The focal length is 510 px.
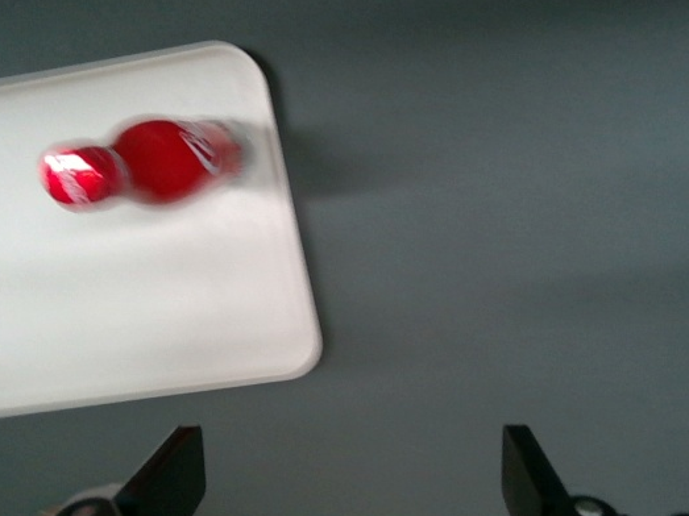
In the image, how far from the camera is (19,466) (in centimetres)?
48.3

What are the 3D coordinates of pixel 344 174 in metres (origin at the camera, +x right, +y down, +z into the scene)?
(0.001, -0.064, 0.392)

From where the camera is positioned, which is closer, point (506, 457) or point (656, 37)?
point (506, 457)

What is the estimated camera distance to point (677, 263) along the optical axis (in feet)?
1.264

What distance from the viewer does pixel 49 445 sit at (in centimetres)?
47.5

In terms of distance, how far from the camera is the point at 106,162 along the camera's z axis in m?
0.239

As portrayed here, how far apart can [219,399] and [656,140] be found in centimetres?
41.2

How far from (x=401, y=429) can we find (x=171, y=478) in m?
0.347

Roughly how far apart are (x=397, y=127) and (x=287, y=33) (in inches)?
4.06

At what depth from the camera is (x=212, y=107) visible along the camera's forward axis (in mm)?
387

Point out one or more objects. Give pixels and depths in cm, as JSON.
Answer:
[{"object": "tray", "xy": [123, 313], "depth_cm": 43.4}]

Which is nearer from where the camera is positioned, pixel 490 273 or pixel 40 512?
pixel 490 273

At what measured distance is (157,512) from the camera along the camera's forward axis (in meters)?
0.115

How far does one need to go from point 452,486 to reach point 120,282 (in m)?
0.339

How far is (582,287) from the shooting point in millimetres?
397

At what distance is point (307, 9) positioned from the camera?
36.4 cm

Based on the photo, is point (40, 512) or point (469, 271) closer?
point (469, 271)

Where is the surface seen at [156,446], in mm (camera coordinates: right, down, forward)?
(-169, 171, 467)
